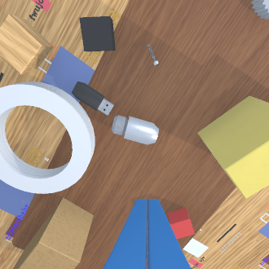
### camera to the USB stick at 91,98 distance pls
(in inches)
Its depth is about 9.7 inches.

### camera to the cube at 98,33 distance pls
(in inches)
Its depth is about 8.5 inches.

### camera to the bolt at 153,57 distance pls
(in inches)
Its depth is about 9.5 inches.

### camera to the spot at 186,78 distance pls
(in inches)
Its depth is about 9.8 inches.

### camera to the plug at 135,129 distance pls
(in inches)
Its depth is about 9.5 inches.

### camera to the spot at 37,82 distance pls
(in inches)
Its depth is about 9.8 inches.

